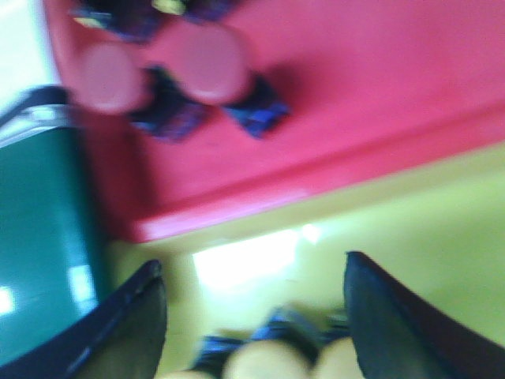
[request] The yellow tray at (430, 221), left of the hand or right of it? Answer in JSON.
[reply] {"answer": "right"}
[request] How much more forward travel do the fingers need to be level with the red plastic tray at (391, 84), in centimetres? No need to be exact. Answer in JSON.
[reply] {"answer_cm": 14}
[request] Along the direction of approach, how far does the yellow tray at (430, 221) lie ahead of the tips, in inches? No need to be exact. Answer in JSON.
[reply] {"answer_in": 4}
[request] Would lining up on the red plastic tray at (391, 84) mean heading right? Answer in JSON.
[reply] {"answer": true}
